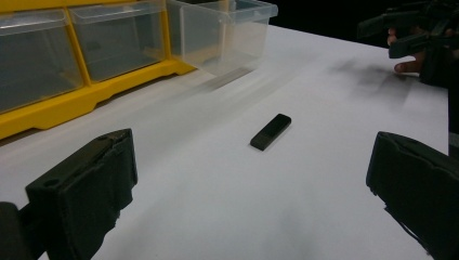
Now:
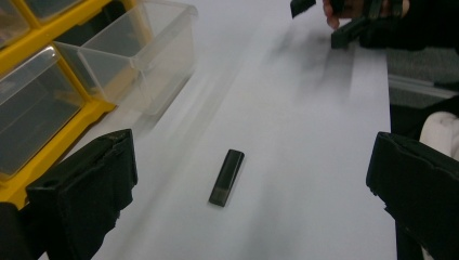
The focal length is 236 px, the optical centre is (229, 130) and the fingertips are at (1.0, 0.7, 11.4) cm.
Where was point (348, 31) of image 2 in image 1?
[407, 42]
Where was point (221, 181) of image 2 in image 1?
[266, 131]
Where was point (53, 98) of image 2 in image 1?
[141, 52]
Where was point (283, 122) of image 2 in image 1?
[332, 112]
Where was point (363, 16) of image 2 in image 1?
[425, 32]
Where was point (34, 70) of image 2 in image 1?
[136, 10]
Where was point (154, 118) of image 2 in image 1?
[215, 86]
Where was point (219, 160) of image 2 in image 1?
[266, 120]
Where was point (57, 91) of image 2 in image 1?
[147, 47]
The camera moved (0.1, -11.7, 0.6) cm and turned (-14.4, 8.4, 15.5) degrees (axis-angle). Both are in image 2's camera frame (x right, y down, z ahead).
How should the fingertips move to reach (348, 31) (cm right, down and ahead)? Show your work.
In image 1: (407, 42)
Lens distortion: small
With the camera's turn undone = (407, 42) rotated by (14.4, -8.4, -15.5) degrees = (342, -67)
Parallax in y = -67 - 31 = -98 px
Pixels from centre = -67 - 130 = -197 px
Depth = (focal length × move down - pixels from centre × move ahead) / parallax = (236 × (-11.7) - (-197) × 0.6) / (-98) = (-2761.2 - (-118.2)) / (-98) = -2643 / (-98) = 27.0 cm
Right of the camera = (x - centre x) × depth / focal length = (348 - 229) × 27.0 / 236 = 13.6 cm
Down from the camera = (y - centre y) × depth / focal length = (31 - 130) × 27.0 / 236 = -11.3 cm
From the fingertips = (right, down, depth) - fingertips = (13.6, -11.3, 27.0) - (1.0, 0.7, 11.4) = (12.6, -12.0, 15.6) cm
Would the fingertips close on that exact spot? no
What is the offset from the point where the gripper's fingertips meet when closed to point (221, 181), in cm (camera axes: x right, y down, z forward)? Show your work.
In image 1: (266, 131)
Lens distortion: small
With the camera's turn undone = (266, 131) rotated by (14.4, -8.4, -15.5) degrees = (223, 66)
Parallax in y = 66 - 181 = -115 px
Pixels from centre = 66 - 130 = -64 px
Depth = (focal length × move down - pixels from centre × move ahead) / parallax = (236 × (-11.7) - (-64) × 0.6) / (-115) = (-2761.2 - (-38.4)) / (-115) = -2722.8 / (-115) = 23.7 cm
Right of the camera = (x - centre x) × depth / focal length = (221 - 229) × 23.7 / 236 = -0.8 cm
Down from the camera = (y - centre y) × depth / focal length = (181 - 130) × 23.7 / 236 = 5.1 cm
From the fingertips = (right, down, depth) - fingertips = (-0.8, 5.1, 23.7) - (1.0, 0.7, 11.4) = (-1.8, 4.4, 12.3) cm
Would the fingertips close on that exact spot? no
